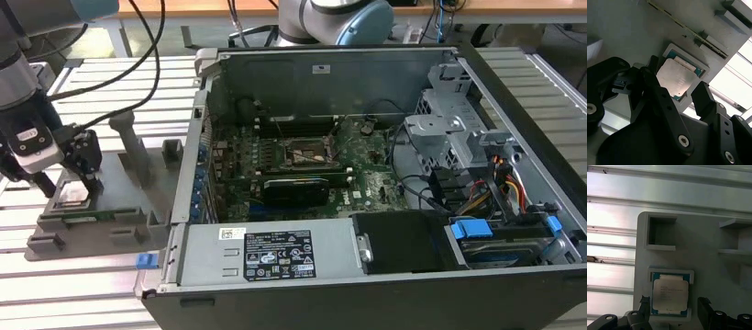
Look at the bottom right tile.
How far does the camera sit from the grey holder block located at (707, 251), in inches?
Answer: 7.1 in.
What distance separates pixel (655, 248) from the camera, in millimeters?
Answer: 139 mm.
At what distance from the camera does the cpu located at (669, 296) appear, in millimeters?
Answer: 164 mm.
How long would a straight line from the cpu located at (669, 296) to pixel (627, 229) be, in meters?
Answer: 0.102 m.
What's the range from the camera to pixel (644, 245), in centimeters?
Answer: 13.8 cm.
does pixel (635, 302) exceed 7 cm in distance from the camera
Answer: Yes.
